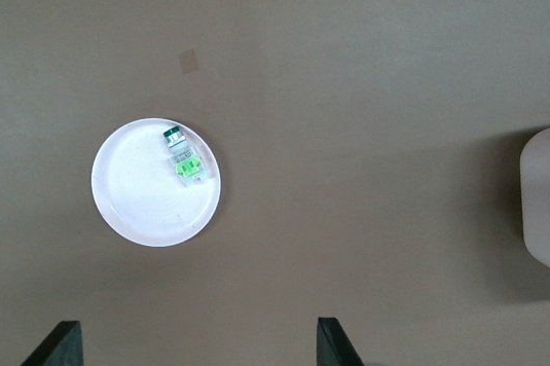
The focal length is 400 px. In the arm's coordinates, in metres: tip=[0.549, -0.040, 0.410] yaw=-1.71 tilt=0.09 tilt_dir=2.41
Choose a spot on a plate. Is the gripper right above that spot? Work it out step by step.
Plate: at (143, 198)
Where the gripper would land: (234, 173)
Error right in the image ≈ -0.133 m
Error up in the image ≈ -0.035 m
Image right, in the arm's axes = (cos(yaw), sin(yaw)) = (cos(-1.71), sin(-1.71)) = (-0.139, -0.990)
Image up, in the arm's axes = (-sin(yaw), cos(yaw)) = (0.990, -0.139)
Move = error right · image right + error up · image up = -0.133 · (-0.139, -0.990) + (-0.035) · (0.990, -0.139) = (-0.016, 0.137) m
Goal = tip + move = (0.549, -0.040) + (-0.016, 0.137) = (0.533, 0.097) m
Length of the move = √((-0.016)² + 0.137²) = 0.138 m
Lined up (within 0.02 m)? 0.138 ≥ 0.02, so no
